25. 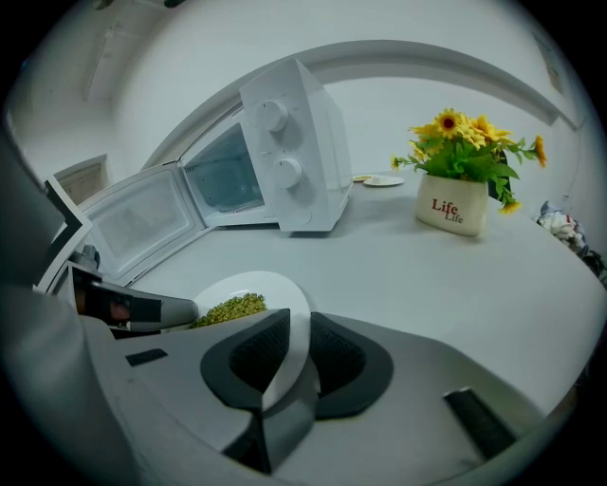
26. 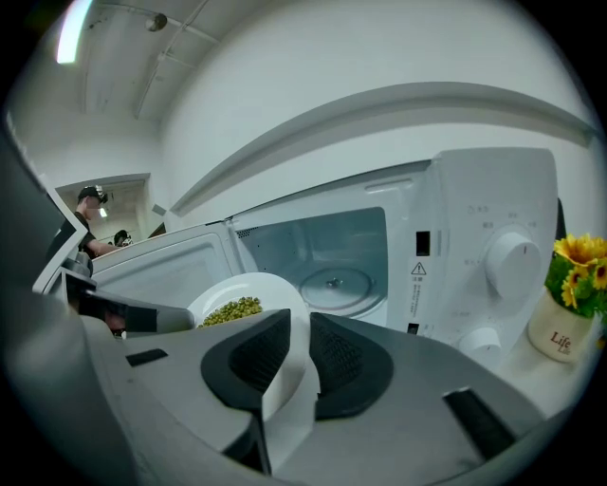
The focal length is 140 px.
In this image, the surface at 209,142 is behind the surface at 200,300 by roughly 816 mm.
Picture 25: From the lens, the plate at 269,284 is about 145 mm away.
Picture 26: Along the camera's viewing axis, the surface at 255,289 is 145 mm out.
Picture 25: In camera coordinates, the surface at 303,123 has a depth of 143 mm.
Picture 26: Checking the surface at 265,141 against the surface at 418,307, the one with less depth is the surface at 418,307.
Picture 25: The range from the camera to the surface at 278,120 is 137 mm.
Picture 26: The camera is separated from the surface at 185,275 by 229 mm.
